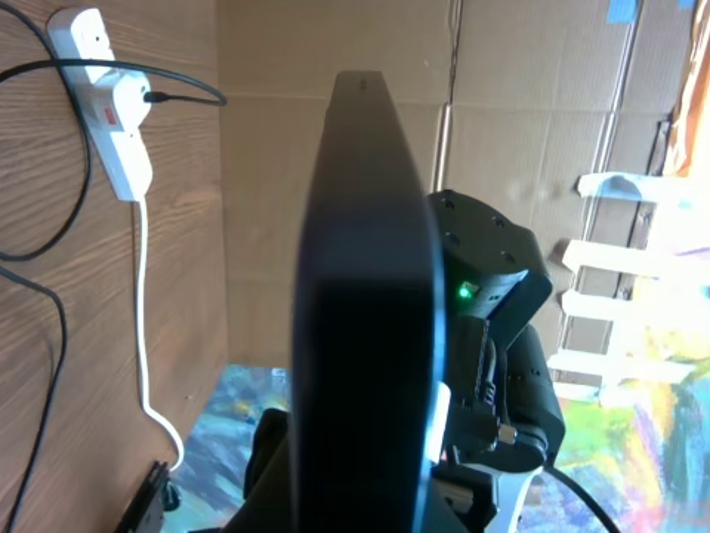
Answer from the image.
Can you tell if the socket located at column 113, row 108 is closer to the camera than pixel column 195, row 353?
yep
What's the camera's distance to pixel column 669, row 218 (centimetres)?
95.5
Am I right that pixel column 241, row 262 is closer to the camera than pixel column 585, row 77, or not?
nope
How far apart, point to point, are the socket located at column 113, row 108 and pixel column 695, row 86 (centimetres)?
94.9
